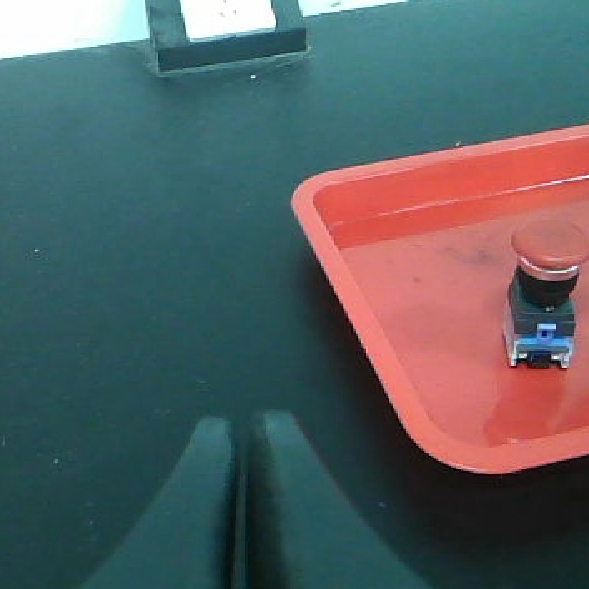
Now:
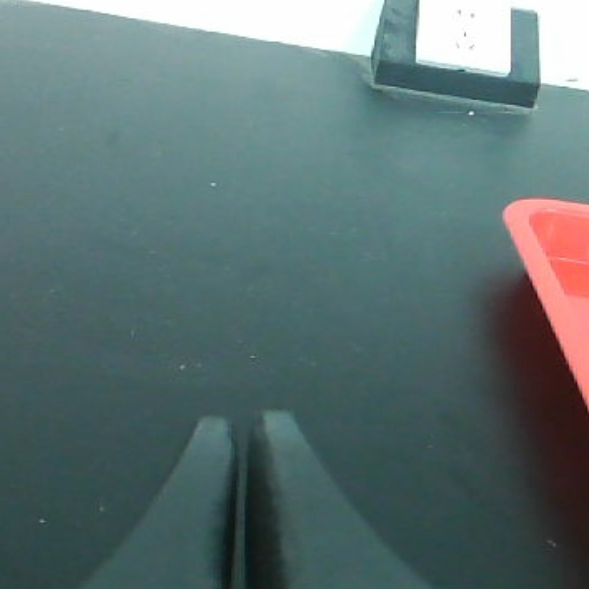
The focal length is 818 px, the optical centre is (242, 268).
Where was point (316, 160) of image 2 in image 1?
[125, 185]
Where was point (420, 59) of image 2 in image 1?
[193, 37]
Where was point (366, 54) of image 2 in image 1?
[145, 37]
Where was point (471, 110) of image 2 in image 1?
[253, 73]
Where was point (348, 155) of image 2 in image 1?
[152, 168]
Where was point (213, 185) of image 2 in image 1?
[37, 250]
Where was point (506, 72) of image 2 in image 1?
[273, 25]
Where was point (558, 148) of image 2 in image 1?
[335, 90]
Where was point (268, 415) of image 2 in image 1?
[139, 477]
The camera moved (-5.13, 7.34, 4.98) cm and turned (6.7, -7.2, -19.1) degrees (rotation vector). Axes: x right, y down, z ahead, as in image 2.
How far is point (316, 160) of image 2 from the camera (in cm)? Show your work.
Same point in image 1: (125, 185)
Lens distortion: small
Corrected for the turn = (125, 185) rotated by (-6.7, 7.2, 19.1) degrees = (245, 263)
Shift in y = 263 - 160 = 103 px
Pixels from centre = 263 - 268 = -5 px
Depth = (focal length * move down - pixels from centre * move ahead) / shift = (818 * 7.34 - (-5) * 4.98) / 103 = (6004.12 - (-24.9)) / 103 = 6029.02 / 103 = 58.5 cm
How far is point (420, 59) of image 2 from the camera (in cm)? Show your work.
Same point in image 1: (193, 37)
Lens distortion: small
Corrected for the turn = (193, 37) rotated by (-6.7, 7.2, 19.1) degrees = (355, 148)
Shift in y = 148 - 59 = 89 px
Pixels from centre = 148 - 268 = -120 px
Depth = (focal length * move down - pixels from centre * move ahead) / shift = (818 * 7.34 - (-120) * 4.98) / 89 = (6004.12 - (-597.6)) / 89 = 6601.72 / 89 = 74.2 cm
